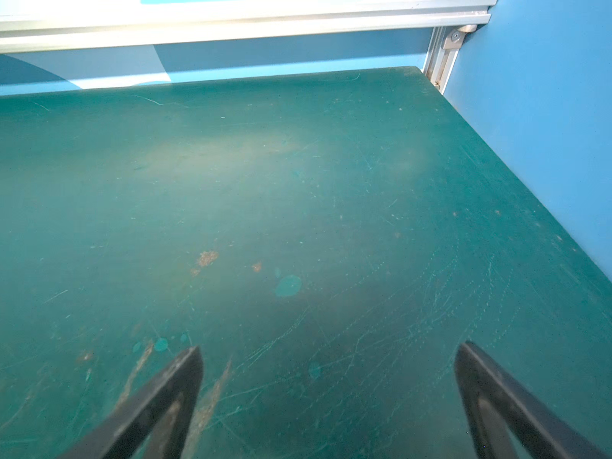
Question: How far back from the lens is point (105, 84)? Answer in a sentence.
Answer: Point (105, 84) sits 15.0 in from the camera.

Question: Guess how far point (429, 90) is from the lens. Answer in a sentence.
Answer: The camera's distance to point (429, 90) comes out to 14.6 in.

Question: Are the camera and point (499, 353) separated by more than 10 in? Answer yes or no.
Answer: No

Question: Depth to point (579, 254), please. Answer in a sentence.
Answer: As far as I can tell, point (579, 254) is 7.9 in from the camera.

